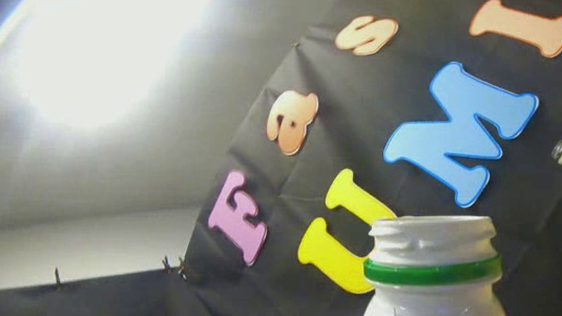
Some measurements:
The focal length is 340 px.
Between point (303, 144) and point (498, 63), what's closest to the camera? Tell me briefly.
Point (498, 63), I think.
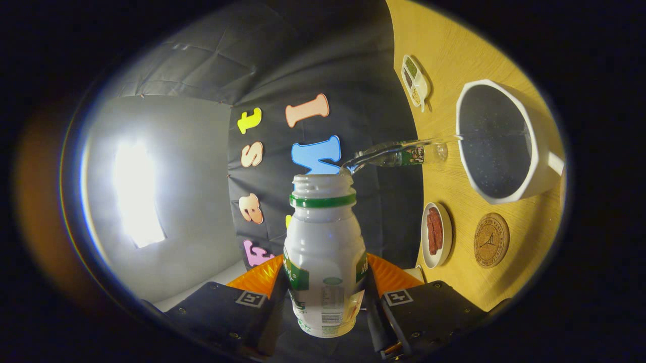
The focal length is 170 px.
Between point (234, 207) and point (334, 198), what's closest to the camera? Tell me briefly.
Point (334, 198), I think.
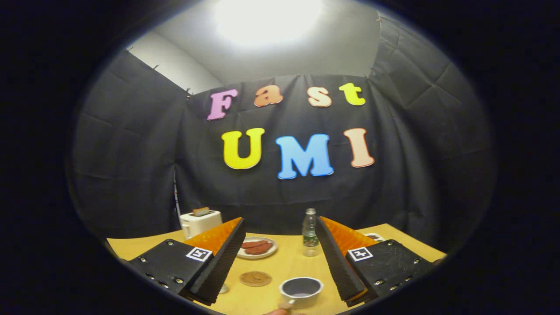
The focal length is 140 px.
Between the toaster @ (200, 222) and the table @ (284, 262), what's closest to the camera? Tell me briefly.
The table, I think.
